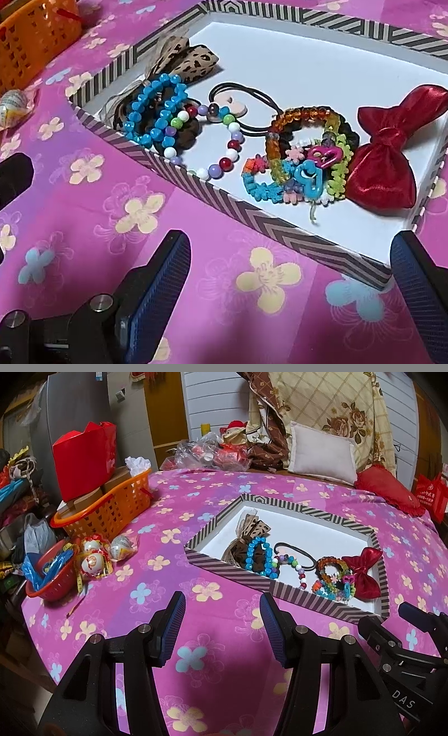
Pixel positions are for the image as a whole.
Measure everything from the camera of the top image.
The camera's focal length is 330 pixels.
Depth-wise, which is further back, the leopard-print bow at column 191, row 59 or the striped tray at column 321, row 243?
The leopard-print bow sits farther back.
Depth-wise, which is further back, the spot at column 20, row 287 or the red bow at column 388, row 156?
The spot at column 20, row 287 sits farther back.
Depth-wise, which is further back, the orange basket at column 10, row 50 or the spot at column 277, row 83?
The orange basket at column 10, row 50 sits farther back.
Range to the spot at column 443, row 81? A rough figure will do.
24 centimeters or so.
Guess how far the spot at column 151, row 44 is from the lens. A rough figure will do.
Its depth is about 36 centimeters.
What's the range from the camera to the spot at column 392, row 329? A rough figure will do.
I'd estimate 15 centimeters.
